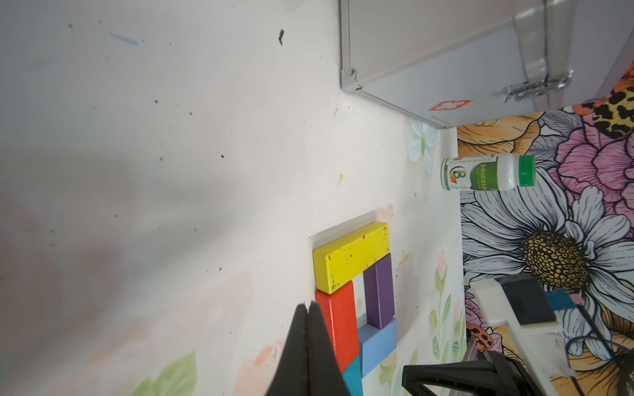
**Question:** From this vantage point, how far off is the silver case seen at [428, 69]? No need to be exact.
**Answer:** 16 cm

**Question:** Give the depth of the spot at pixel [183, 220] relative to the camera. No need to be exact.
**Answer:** 11 cm

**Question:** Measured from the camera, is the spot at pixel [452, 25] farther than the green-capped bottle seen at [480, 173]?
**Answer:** nope

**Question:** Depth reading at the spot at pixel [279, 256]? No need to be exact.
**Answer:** 15 cm

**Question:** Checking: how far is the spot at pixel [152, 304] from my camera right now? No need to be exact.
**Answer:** 10 cm

